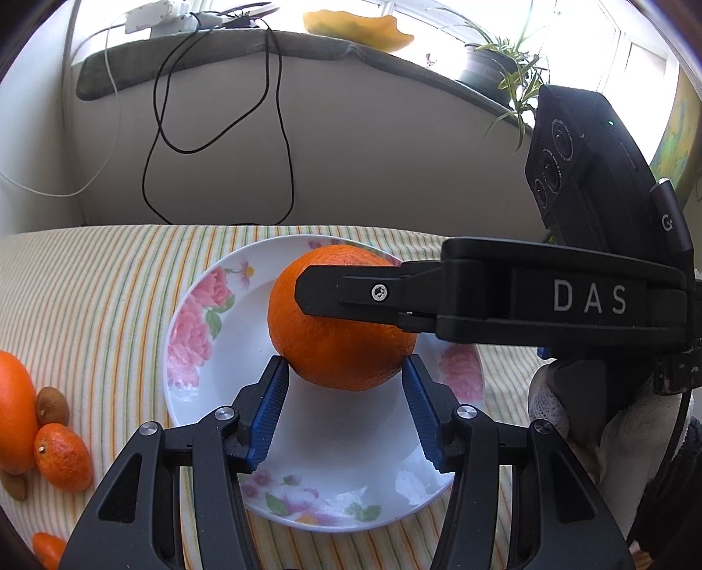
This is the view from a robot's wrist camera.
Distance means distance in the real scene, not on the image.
Find the distance between the point at [263, 206] and the point at [231, 73].
Answer: 23.2 cm
distance camera the point at [263, 206]
Answer: 42.6 cm
Can you tell how far the point at [542, 154] is from the camera?
Answer: 9.6 cm
From the point at [217, 373], how far is the point at [542, 154]?
Answer: 19.9 cm
